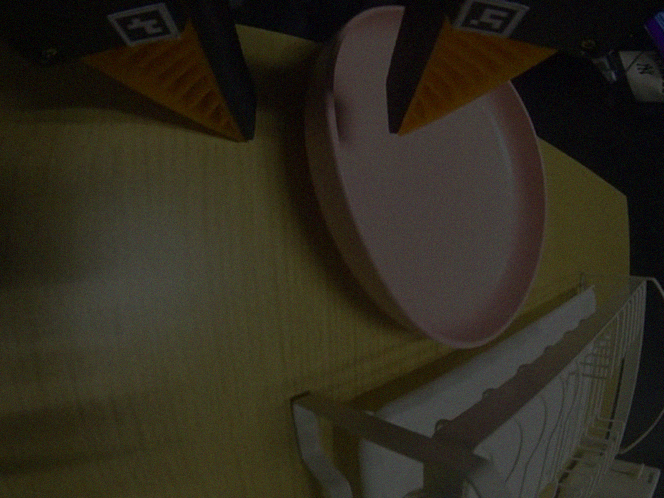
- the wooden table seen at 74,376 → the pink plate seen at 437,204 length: 19cm
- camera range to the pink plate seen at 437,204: 21cm
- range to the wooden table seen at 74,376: 10cm
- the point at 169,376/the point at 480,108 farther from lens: the point at 480,108
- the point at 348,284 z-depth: 18cm
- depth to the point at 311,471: 15cm
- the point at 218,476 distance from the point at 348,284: 11cm
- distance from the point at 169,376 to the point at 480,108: 26cm
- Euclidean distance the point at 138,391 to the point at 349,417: 8cm
